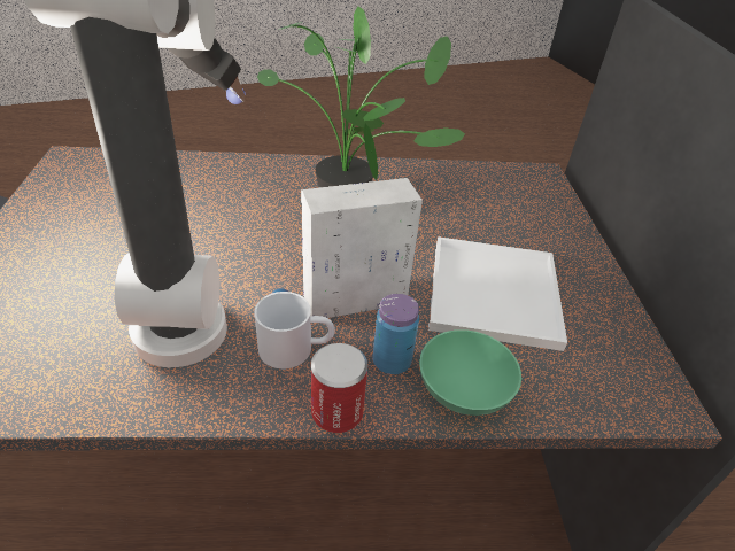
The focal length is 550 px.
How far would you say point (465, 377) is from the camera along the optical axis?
2.747 feet

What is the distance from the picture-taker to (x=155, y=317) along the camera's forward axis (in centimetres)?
77.0

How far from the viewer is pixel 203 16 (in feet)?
2.797

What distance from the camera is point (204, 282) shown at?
777mm

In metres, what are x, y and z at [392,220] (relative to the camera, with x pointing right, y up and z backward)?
(0.037, 0.082, -0.822)

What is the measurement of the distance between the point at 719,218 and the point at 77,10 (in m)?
0.900

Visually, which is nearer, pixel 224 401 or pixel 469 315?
pixel 224 401

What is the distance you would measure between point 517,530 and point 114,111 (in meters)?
1.286

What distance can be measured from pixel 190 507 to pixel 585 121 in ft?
4.403

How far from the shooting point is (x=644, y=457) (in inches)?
40.52

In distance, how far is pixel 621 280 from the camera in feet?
3.415

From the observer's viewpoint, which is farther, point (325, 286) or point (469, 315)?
point (469, 315)

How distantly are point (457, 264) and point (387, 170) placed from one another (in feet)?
1.192

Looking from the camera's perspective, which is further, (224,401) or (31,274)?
(31,274)

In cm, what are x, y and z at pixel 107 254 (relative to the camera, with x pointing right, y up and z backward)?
(-48.0, 3.9, -100.7)

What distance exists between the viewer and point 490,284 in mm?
1005

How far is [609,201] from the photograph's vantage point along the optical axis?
117.8 cm
